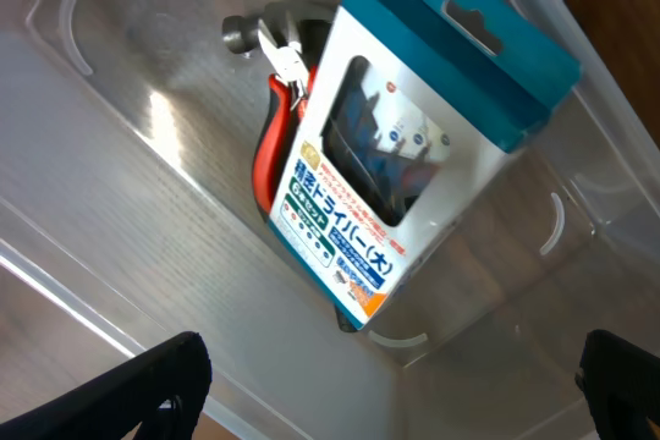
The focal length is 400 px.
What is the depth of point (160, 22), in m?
0.20
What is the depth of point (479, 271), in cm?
24.7
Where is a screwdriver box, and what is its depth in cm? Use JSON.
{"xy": [444, 80], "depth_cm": 12.5}
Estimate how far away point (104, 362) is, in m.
0.28
